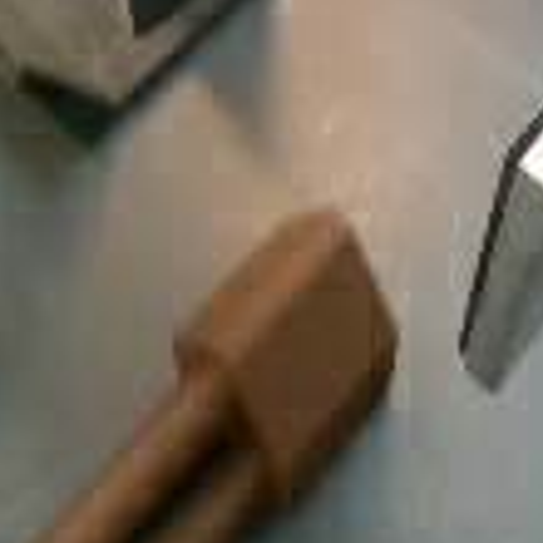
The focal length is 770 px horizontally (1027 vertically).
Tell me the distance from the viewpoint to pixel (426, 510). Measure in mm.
It's about 191 millimetres away.

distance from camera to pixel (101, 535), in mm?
Pixel (101, 535) sits about 158 millimetres away.

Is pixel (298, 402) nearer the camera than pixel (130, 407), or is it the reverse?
I'd say pixel (298, 402).

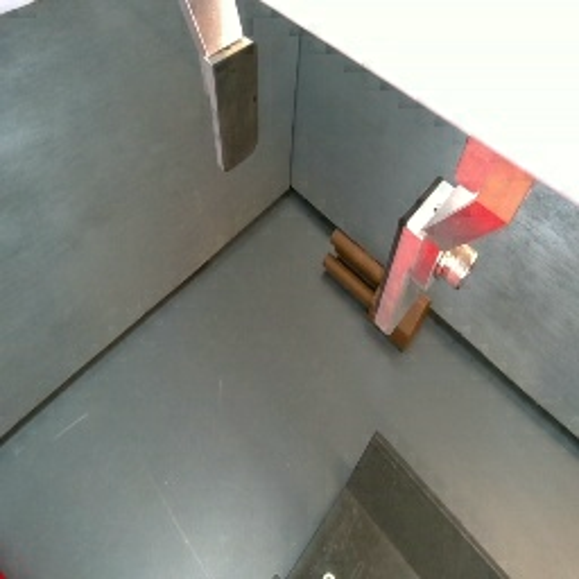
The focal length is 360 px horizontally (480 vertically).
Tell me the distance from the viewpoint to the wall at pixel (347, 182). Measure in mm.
It's about 374 millimetres away.

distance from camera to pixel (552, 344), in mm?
Pixel (552, 344) sits about 282 millimetres away.

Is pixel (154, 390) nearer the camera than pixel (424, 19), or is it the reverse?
I'd say pixel (424, 19).

